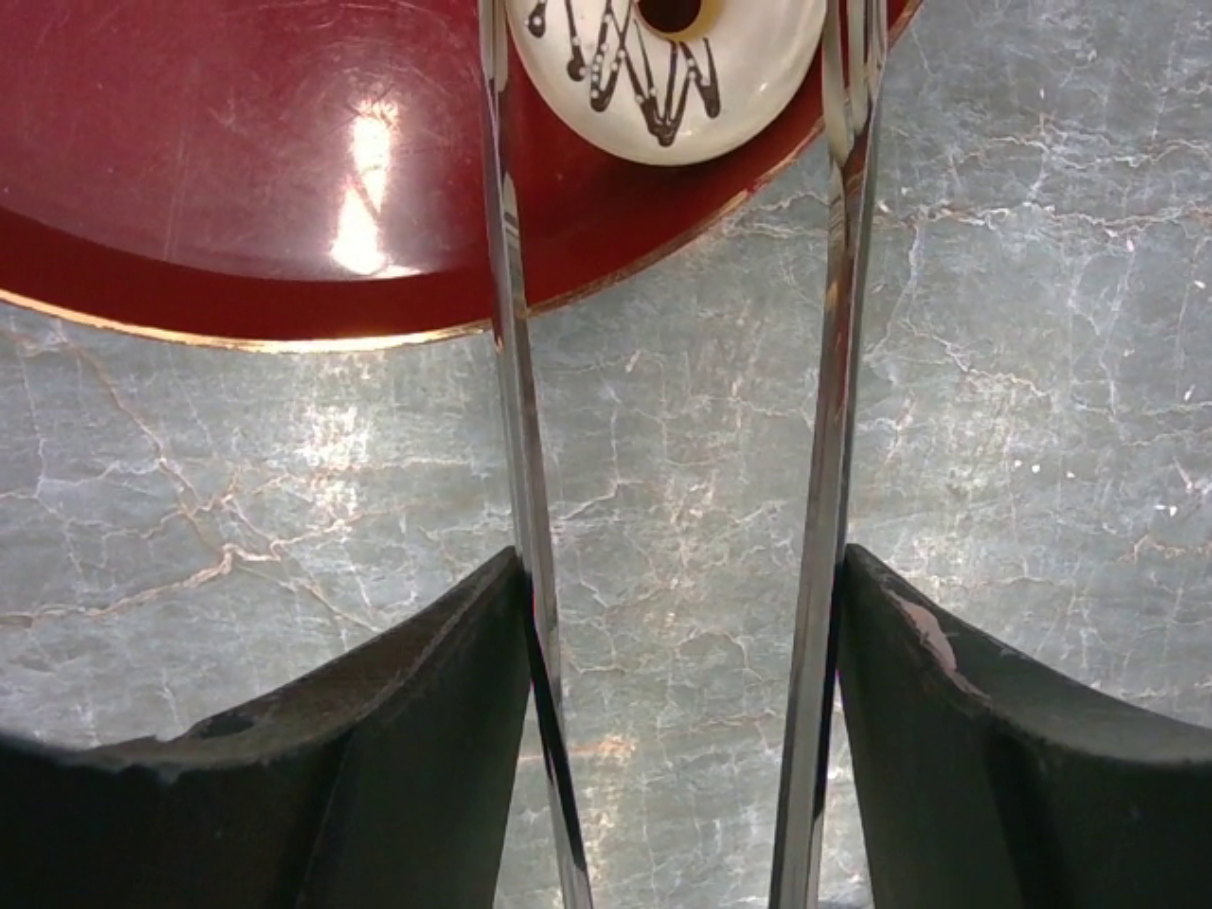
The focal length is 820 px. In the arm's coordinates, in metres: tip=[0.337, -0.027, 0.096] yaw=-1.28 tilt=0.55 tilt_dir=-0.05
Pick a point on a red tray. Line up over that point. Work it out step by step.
Red tray: at (129, 184)
Going straight down, the gripper lands at: (623, 415)
Gap right in the picture ~ -0.107 m
Gap up in the picture ~ 0.064 m
Picture right, in the arm's axes = (cos(yaw), sin(yaw)) = (cos(-1.28), sin(-1.28)) = (0.287, -0.958)
Picture up, in the arm's axes = (-sin(yaw), cos(yaw)) = (0.958, 0.287)
Move = gap right * picture right + gap up * picture up = -0.107 * (0.287, -0.958) + 0.064 * (0.958, 0.287) = (0.031, 0.121) m
Target = tip + move = (0.337, -0.027) + (0.031, 0.121) = (0.368, 0.094) m
Length of the move = sqrt(0.031**2 + 0.121**2) = 0.125 m
Already lined up (within 0.02 m)? 0.125 >= 0.02, so no
